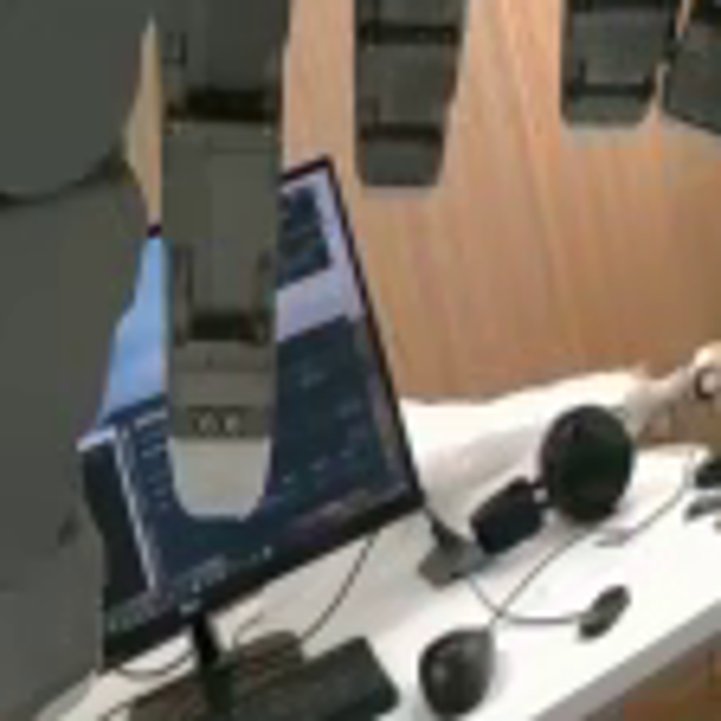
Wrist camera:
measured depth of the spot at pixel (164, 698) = 984 millimetres
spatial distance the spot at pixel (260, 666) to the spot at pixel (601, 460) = 429 millimetres
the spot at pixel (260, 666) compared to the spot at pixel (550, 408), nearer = The spot at pixel (260, 666)
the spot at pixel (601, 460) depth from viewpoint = 1022 millimetres
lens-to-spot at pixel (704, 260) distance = 3182 millimetres
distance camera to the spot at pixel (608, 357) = 3009 millimetres
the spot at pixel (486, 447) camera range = 1112 millimetres
